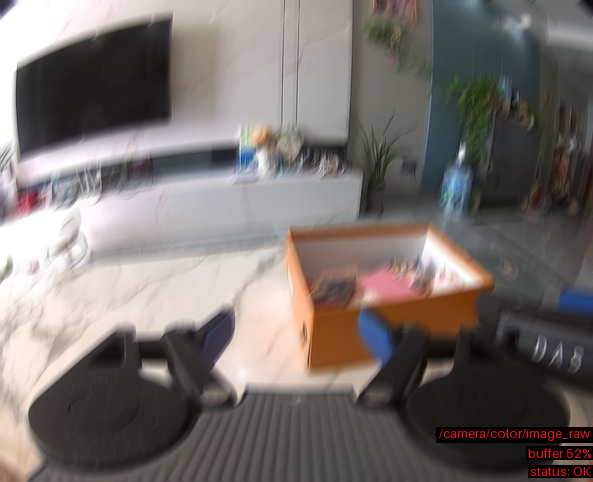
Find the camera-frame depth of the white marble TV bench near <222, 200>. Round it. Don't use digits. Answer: one hundred fifty-seven centimetres
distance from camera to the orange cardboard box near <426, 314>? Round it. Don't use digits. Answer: thirty-four centimetres
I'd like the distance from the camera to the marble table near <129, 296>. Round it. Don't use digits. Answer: forty-eight centimetres
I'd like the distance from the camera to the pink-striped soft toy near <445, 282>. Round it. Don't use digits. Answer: forty-two centimetres
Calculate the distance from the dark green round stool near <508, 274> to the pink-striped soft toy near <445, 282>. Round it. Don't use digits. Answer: thirty-three centimetres
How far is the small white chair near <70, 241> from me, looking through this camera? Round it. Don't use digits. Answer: one hundred fifteen centimetres
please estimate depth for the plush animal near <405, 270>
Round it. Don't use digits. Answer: forty-eight centimetres
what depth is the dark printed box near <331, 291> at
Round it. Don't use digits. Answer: thirty-nine centimetres
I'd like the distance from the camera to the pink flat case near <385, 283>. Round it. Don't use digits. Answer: forty-two centimetres
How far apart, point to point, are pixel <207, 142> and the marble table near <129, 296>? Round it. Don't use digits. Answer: one hundred forty centimetres
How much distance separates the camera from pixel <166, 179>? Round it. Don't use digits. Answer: one hundred sixty-four centimetres
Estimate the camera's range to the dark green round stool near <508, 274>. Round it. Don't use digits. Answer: fifty-six centimetres
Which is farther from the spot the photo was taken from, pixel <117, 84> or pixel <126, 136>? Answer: pixel <126, 136>
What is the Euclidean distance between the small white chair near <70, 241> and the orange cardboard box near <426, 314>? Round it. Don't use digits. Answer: one hundred sixty-five centimetres
